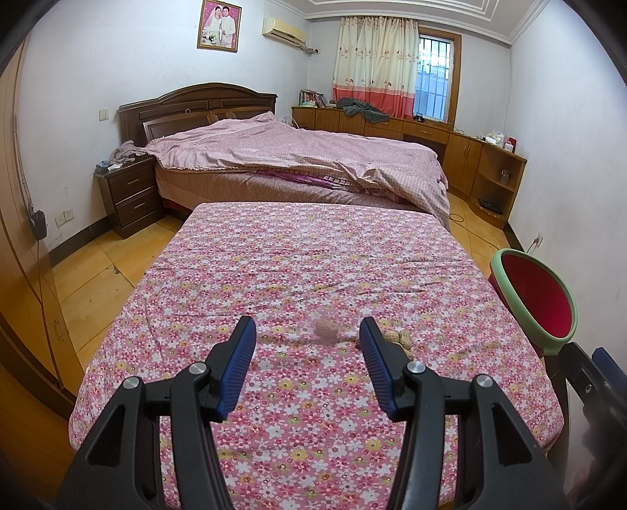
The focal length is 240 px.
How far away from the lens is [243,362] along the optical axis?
93 millimetres

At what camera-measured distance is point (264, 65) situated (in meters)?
2.322

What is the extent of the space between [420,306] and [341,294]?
0.356ft

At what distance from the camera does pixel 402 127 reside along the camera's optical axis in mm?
2647

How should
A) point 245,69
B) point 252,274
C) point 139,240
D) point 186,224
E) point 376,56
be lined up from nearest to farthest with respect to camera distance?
point 252,274 < point 186,224 < point 139,240 < point 245,69 < point 376,56

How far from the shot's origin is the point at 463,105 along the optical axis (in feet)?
7.557

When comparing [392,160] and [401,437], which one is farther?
[392,160]

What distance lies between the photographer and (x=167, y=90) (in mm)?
1477

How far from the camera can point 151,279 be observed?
0.997ft

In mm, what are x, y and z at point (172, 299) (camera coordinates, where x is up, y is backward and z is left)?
(-53, -279, 182)

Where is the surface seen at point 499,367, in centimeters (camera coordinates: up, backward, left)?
(-13.0, -20.1, -22.7)

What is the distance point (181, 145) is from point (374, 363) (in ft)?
6.518

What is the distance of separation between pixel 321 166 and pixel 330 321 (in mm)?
870

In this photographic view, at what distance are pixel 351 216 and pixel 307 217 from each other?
0.092m

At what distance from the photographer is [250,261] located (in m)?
0.354

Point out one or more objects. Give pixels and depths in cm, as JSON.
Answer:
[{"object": "floral cloth", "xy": [314, 392], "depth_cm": 19.7}]

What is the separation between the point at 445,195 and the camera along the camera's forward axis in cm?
91.6

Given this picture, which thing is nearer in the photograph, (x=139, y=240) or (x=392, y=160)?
(x=392, y=160)
